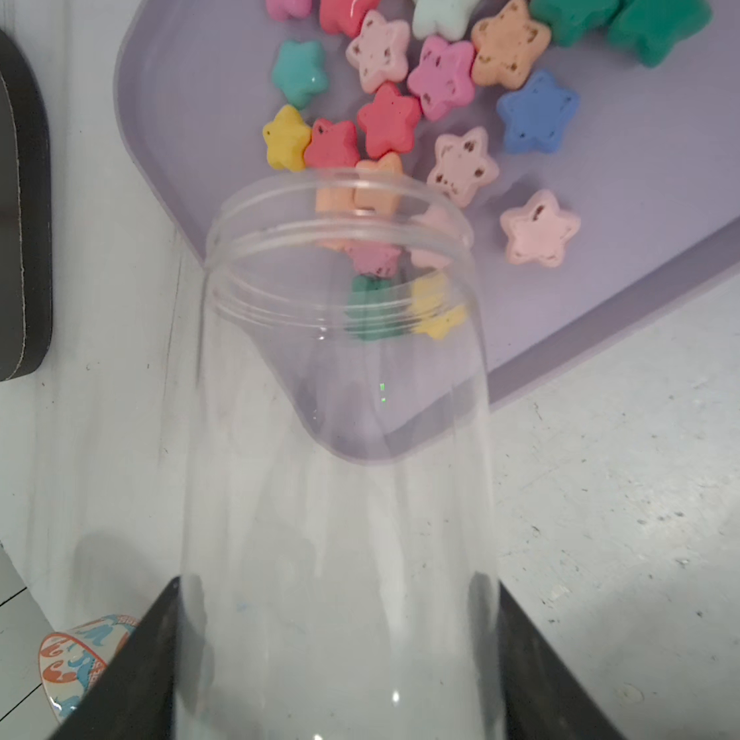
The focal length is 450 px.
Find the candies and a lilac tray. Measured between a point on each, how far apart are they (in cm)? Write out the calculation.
Candies: at (439, 77), depth ≈ 14.3 cm
Lilac tray: at (701, 173), depth ≈ 13.0 cm
Offset in the image plane ≈ 8.0 cm
Depth offset = 14.3 − 13.0 = 1.3 cm
Distance = √(offset in the image plane² + depth offset²) = √(8.0² + 1.3²) = 8.1 cm
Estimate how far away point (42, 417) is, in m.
0.32
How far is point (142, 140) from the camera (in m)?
0.21
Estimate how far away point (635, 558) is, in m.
0.17
